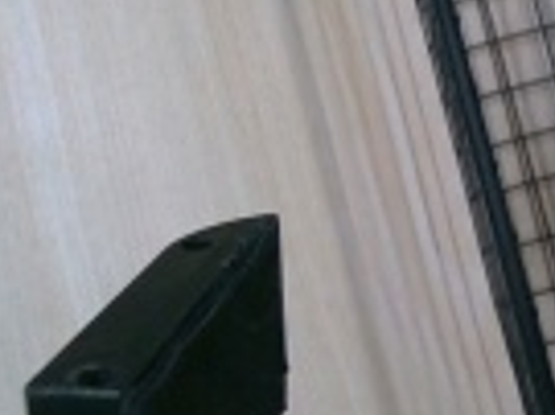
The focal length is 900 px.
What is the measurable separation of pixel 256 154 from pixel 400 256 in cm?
4.5

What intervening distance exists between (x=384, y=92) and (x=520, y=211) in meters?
0.05

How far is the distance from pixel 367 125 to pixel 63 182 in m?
0.08

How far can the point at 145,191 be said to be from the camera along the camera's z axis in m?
0.24

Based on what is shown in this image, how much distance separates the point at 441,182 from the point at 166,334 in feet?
0.52

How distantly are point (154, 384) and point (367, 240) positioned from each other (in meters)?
0.16

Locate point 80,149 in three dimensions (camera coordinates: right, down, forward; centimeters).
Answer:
(-4.7, -1.4, 24.1)

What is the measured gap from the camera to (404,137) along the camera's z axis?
0.750 ft

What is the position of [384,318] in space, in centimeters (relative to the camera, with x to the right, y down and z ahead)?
(2.7, 2.8, 22.6)

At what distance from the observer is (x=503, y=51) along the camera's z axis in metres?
0.23

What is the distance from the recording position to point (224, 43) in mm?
238

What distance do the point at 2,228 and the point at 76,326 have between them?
0.03 m

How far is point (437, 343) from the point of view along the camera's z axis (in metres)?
0.22

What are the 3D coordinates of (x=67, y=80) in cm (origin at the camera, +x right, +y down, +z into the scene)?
(-5.0, -3.2, 24.3)

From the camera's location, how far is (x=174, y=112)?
0.24 m

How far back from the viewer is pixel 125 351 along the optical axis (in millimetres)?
75

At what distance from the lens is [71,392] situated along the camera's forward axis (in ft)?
0.23

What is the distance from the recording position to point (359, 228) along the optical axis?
0.750 feet
